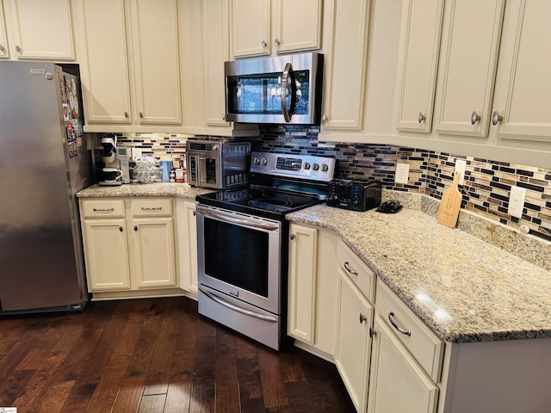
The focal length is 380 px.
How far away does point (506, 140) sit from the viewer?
1.22 m

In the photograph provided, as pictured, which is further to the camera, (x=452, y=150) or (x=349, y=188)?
(x=349, y=188)

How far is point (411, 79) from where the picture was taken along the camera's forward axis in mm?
1781

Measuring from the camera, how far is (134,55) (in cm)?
281

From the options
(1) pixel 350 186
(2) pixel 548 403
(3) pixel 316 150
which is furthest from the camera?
(3) pixel 316 150

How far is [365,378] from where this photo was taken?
1652mm

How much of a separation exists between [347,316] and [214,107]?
1.75 m

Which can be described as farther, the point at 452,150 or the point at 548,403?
the point at 452,150

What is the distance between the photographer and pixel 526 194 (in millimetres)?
1544

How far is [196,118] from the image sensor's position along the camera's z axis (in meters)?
2.90

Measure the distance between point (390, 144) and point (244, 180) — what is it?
1.29 meters

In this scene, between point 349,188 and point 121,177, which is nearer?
point 349,188

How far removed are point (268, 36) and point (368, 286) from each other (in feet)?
5.55

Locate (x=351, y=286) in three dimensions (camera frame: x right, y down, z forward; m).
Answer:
(0.36, 0.38, 1.79)

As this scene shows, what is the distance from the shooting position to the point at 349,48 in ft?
6.97

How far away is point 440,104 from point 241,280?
1.57 meters

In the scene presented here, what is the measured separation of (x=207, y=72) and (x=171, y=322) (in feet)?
6.02

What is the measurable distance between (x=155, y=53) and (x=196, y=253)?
1520 millimetres

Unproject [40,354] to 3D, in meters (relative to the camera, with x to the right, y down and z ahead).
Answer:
(-1.47, 0.92, 2.35)

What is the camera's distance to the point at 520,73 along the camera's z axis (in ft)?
3.79

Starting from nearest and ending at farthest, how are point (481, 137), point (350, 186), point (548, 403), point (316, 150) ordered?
point (548, 403) < point (481, 137) < point (350, 186) < point (316, 150)

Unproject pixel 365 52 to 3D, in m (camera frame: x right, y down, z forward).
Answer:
(0.50, -0.85, 2.08)

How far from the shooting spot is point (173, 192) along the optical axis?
9.34ft
